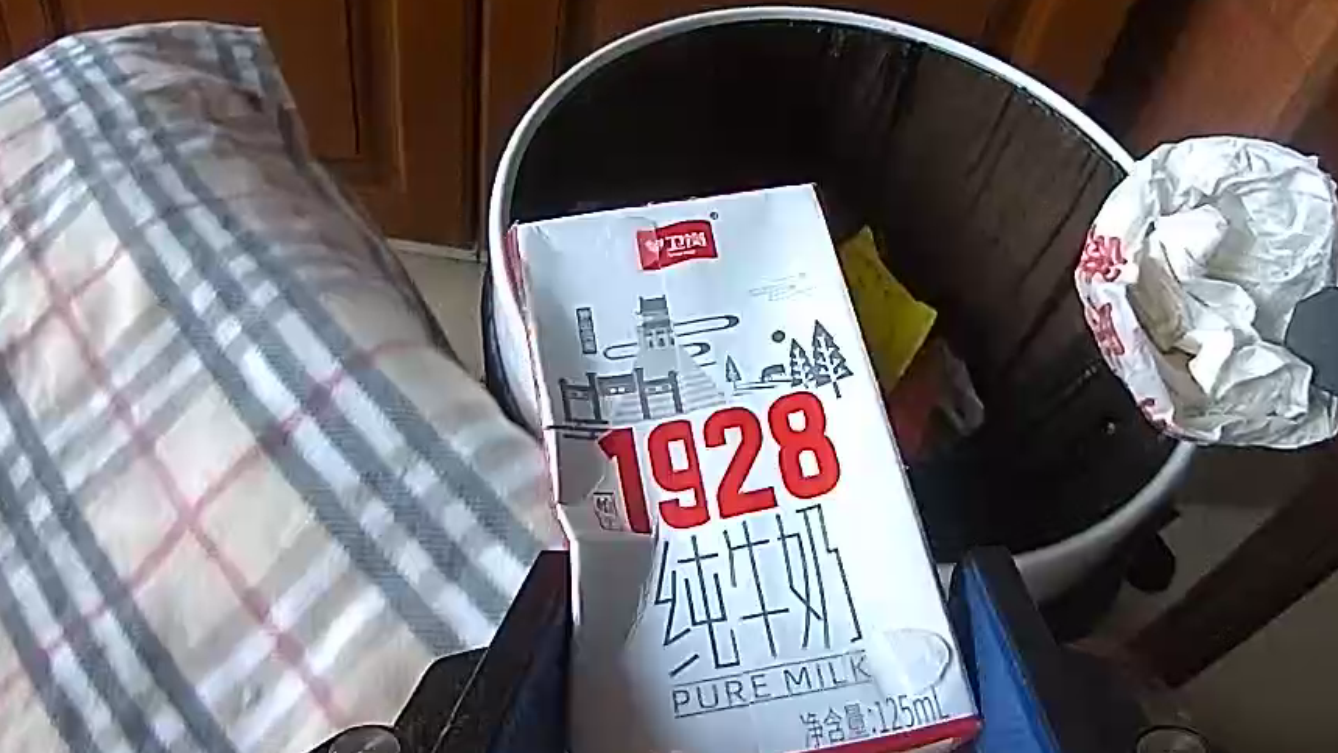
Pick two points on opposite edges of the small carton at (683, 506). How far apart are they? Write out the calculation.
Real span ≈ 4.1 cm
Endpoints: (564, 525), (902, 474)
Span in pixels = sqrt((902 - 564)^2 + (525 - 474)^2) = 342 px
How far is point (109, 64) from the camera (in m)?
0.262
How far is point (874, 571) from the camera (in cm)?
11.0
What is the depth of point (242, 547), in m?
0.178
